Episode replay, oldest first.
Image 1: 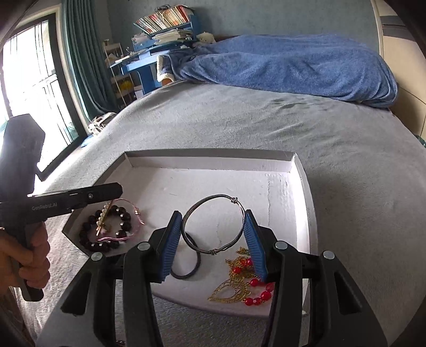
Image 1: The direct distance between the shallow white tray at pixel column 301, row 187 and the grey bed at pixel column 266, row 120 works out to 0.254 m.
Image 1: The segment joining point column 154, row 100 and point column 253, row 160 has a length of 0.582 m.
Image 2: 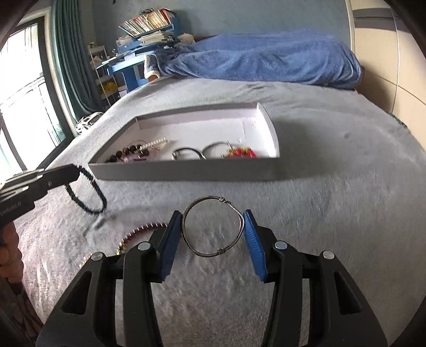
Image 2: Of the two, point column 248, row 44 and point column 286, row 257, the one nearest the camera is point column 286, row 257.
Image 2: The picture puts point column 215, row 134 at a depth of 0.294 m.
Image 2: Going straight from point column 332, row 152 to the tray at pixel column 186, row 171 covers 0.241 m.
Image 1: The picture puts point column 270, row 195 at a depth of 0.197 m.
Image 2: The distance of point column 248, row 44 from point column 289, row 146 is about 1.010 m.
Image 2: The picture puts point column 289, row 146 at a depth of 0.245 m.
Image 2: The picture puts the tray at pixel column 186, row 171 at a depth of 0.198 m.
